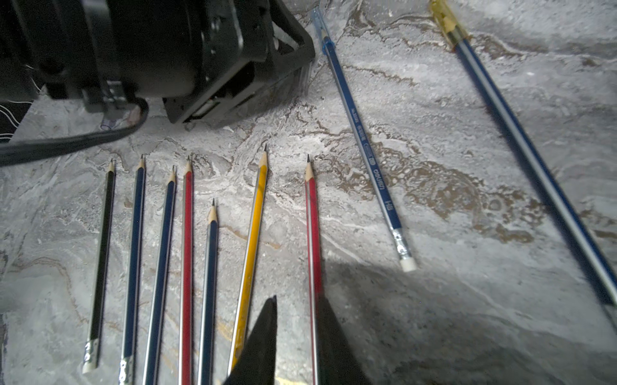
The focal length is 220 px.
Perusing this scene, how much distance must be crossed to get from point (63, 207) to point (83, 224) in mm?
60

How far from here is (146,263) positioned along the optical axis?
0.599 feet

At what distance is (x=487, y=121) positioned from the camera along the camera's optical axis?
122mm

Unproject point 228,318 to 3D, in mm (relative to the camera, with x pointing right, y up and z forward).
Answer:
(-46, -79, 140)

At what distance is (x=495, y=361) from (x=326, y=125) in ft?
0.479

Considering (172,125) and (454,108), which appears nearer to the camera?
(454,108)

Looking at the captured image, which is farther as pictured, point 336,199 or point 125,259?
point 125,259

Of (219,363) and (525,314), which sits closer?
(525,314)

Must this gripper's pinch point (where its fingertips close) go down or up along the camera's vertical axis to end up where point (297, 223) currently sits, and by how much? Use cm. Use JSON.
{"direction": "up", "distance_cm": 2.9}

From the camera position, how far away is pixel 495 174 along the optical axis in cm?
11.3

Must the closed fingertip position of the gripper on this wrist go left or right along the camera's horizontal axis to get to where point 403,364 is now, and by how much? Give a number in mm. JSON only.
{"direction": "right", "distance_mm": 49}

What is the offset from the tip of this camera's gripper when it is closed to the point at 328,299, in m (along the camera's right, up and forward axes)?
(0.016, -0.008, 0.027)

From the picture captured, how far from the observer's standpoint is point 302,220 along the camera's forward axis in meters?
0.143

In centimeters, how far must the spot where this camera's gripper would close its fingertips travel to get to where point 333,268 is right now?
3.8

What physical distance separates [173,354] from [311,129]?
0.176m

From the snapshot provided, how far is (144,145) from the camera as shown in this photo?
0.240 meters

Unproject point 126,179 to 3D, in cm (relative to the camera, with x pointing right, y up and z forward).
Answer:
(-18.5, 0.9, 23.1)

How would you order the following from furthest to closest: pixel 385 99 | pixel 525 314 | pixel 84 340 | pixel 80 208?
pixel 80 208
pixel 84 340
pixel 385 99
pixel 525 314

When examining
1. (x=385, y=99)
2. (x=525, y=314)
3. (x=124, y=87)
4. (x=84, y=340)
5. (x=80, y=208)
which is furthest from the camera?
(x=80, y=208)

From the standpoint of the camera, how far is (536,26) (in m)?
0.130

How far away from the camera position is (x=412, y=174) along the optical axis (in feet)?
0.419

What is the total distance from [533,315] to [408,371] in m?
0.057

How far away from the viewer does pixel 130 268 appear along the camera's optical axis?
0.178 meters

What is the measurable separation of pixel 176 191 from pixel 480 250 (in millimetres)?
222

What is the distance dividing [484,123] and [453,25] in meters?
0.069

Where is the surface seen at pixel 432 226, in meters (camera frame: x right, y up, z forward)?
(0.072, -0.019, 0.115)

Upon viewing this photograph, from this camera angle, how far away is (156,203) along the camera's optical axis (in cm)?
20.2
